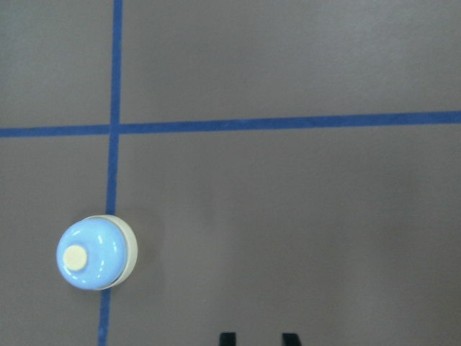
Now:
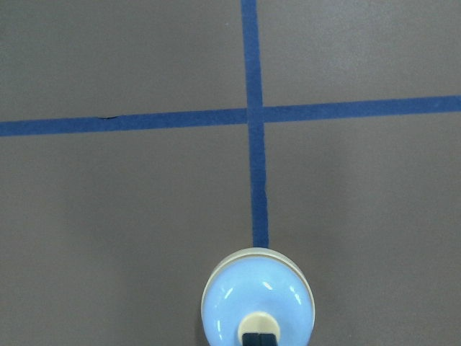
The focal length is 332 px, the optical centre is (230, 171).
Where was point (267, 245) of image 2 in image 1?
[114, 213]
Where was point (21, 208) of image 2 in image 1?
out of view
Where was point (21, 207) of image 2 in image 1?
out of view
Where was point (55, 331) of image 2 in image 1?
out of view
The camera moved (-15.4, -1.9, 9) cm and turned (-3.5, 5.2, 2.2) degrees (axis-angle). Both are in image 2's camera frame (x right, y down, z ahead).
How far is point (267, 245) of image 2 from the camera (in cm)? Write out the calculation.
Match in image 1: (114, 213)
Lens distortion: small
Without the rotation = (114, 213) rotated by (3.5, -5.2, -2.2) degrees = (81, 199)
Parallax in x = 81 − 267 = -186 px
Pixels from centre = 81 − 230 = -149 px
Depth = (focal length × move right − pixels from centre × move ahead) ÷ parallax = (332 × (-15.4) − (-149) × 9) ÷ (-186) = (-5112.8 − (-1341)) ÷ (-186) = -3771.8 ÷ (-186) = 20.3 cm
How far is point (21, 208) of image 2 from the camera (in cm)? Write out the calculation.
Match in image 1: out of view, so can't triangulate
Estimated depth ≈ 21.6 cm
